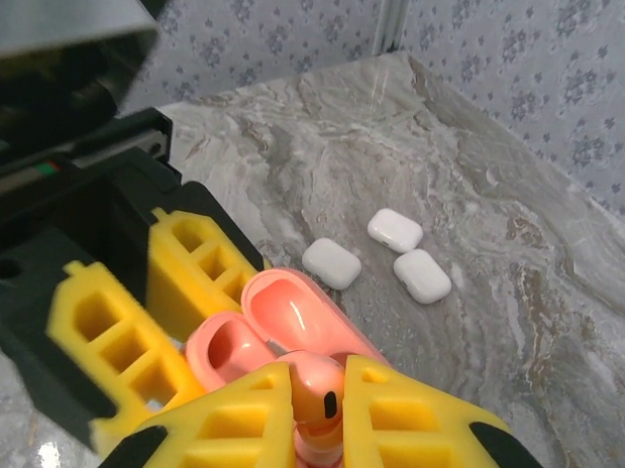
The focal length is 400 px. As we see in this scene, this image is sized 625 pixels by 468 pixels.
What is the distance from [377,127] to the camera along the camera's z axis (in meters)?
0.591

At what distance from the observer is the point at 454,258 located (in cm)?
44.9

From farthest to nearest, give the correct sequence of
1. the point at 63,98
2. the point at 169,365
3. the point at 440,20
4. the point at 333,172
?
the point at 440,20 → the point at 333,172 → the point at 169,365 → the point at 63,98

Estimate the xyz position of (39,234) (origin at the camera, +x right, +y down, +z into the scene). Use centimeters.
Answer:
(-7.7, 0.0, 11.0)

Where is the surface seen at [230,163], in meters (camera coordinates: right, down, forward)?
(-0.108, -0.093, 0.521)

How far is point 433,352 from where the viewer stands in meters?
0.378

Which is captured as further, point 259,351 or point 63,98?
point 259,351

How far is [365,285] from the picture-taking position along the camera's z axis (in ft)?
1.375

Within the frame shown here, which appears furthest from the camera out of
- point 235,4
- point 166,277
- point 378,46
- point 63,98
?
point 378,46

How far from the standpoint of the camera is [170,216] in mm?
121

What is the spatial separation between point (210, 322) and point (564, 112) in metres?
0.608

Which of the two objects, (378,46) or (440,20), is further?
(378,46)

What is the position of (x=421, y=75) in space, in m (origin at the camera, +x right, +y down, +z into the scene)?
(0.194, -0.283, 0.697)

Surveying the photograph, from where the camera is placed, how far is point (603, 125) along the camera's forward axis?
0.507 meters

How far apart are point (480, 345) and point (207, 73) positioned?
1.906ft

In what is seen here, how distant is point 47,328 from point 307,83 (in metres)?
0.629

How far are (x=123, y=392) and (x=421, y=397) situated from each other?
70 millimetres

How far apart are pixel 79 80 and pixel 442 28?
0.738 meters

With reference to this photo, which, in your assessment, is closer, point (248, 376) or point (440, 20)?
point (248, 376)

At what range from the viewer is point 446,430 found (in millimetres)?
63

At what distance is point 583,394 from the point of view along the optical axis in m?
0.361

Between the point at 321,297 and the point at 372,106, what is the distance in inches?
22.29

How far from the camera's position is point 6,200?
10.2 centimetres
